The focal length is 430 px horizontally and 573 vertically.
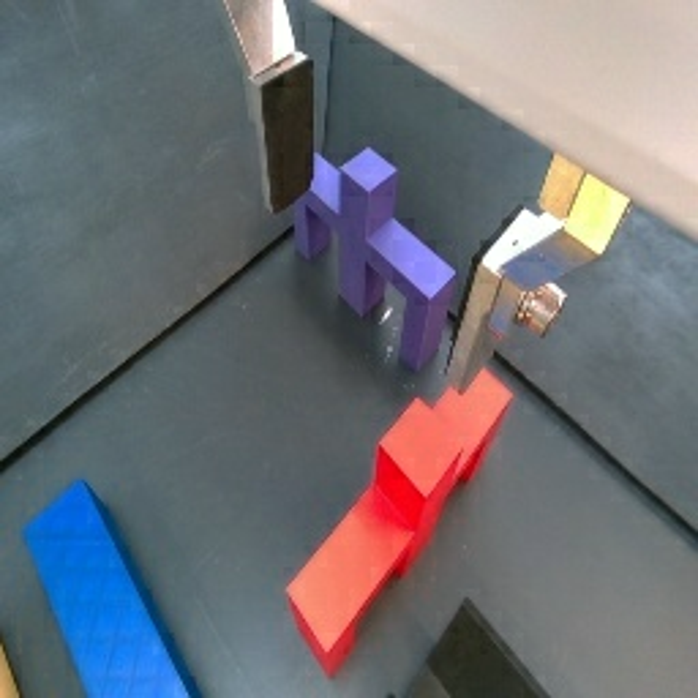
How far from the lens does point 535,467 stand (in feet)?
1.023

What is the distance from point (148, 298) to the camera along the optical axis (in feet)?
1.158

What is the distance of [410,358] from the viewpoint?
1.131ft

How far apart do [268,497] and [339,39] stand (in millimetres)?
336

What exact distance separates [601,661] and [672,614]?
0.055m

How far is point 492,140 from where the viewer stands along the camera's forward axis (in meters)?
0.343

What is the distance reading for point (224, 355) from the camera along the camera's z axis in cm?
35.8

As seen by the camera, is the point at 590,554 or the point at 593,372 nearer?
the point at 590,554

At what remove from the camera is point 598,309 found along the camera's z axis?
0.309 m

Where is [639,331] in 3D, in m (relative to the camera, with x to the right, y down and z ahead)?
(0.207, -0.011, 0.293)

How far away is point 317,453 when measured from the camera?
31.7 centimetres

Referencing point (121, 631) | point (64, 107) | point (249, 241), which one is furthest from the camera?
point (249, 241)

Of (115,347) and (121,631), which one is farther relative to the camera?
(115,347)

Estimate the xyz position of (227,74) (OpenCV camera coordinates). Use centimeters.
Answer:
(-10.1, -18.6, 37.9)

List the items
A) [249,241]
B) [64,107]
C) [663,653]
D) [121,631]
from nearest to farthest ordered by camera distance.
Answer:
[121,631]
[663,653]
[64,107]
[249,241]

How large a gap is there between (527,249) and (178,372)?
1.006 ft

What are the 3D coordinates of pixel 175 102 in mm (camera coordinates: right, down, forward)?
(-139, -158, 356)

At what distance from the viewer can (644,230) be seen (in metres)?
0.284

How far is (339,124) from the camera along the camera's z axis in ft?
1.440

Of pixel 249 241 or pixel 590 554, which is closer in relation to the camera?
pixel 590 554

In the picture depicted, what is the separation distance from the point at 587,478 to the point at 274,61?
301mm

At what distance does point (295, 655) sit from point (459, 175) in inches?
11.94

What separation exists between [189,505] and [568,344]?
0.294 meters
